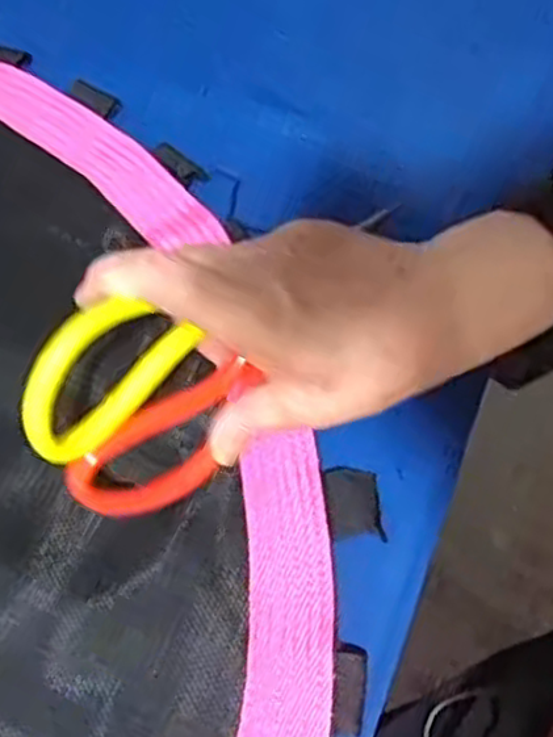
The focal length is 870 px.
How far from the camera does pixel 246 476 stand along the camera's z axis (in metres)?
0.425

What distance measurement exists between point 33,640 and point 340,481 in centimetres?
15.9

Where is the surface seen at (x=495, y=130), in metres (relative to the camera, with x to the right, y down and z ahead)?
(0.142, -0.155, 0.565)

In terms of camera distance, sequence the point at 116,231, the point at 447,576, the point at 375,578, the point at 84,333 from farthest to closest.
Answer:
1. the point at 447,576
2. the point at 116,231
3. the point at 375,578
4. the point at 84,333

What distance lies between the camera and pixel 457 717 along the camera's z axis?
507 mm

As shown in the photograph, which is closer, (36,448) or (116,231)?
(36,448)

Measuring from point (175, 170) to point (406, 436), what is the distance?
21.1 cm

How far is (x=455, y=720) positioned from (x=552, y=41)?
0.427 metres

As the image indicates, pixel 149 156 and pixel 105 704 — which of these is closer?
pixel 105 704

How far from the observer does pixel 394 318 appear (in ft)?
1.136

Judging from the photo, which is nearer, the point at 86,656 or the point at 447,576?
the point at 86,656

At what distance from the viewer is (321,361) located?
350 millimetres

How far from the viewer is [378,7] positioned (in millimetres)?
609

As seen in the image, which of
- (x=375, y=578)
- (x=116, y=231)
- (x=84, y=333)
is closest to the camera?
(x=84, y=333)

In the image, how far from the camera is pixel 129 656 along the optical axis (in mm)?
392

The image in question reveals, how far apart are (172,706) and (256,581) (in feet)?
0.209

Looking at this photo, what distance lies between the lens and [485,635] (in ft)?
3.484

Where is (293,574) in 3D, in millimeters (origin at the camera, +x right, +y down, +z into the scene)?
(7, 93, 400)

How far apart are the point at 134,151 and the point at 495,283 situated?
26.4 cm

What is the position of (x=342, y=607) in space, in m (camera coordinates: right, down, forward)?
(0.029, 0.106, 0.397)

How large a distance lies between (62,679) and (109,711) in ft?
0.085

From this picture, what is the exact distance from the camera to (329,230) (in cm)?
38.2

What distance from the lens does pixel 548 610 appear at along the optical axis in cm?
105.6
